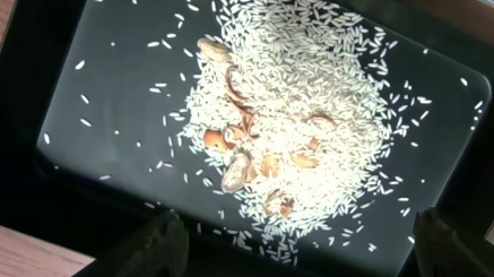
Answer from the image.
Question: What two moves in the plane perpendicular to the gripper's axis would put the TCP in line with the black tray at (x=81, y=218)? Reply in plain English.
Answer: It's 0.124 m to the left and 0.083 m down.

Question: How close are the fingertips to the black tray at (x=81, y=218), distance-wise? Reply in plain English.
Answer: 0.173 m in a straight line.

